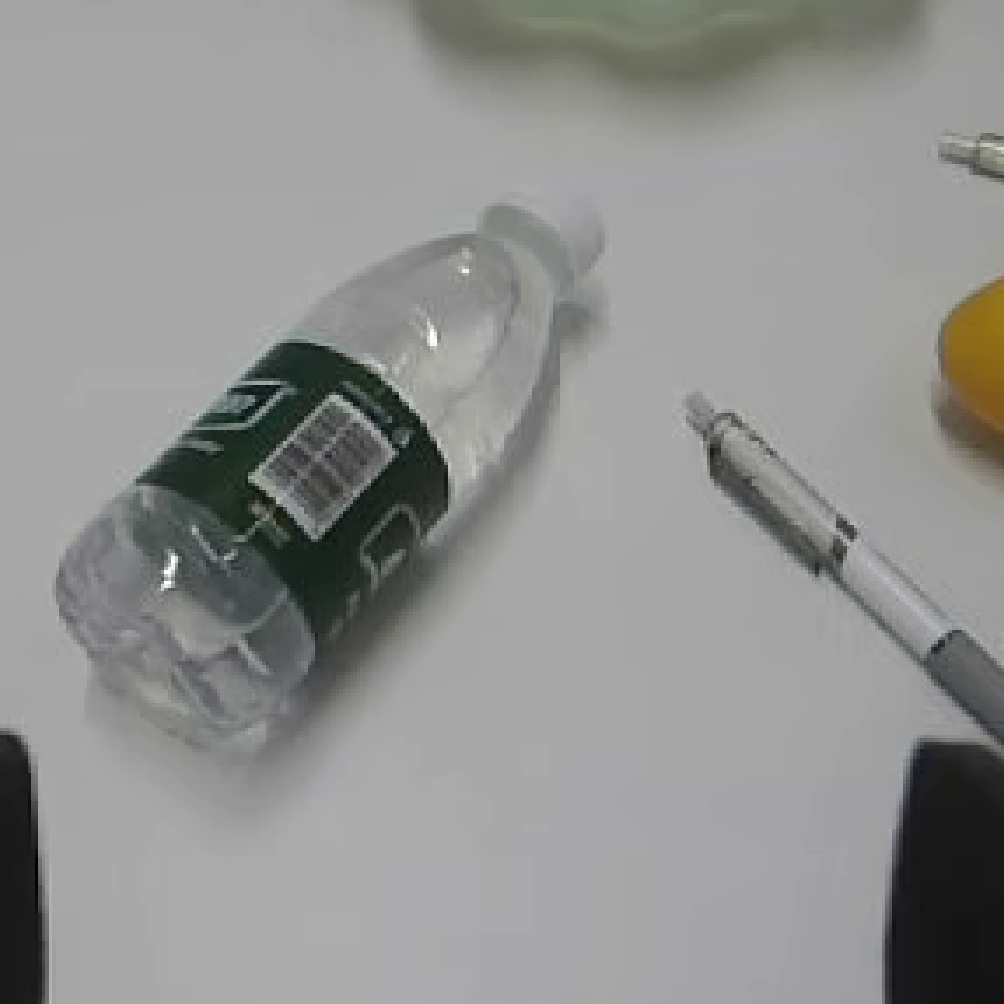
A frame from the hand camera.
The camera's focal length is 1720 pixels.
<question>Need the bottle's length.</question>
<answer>approximately 160 mm</answer>
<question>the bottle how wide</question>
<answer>approximately 56 mm</answer>
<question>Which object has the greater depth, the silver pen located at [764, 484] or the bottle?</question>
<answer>the silver pen</answer>
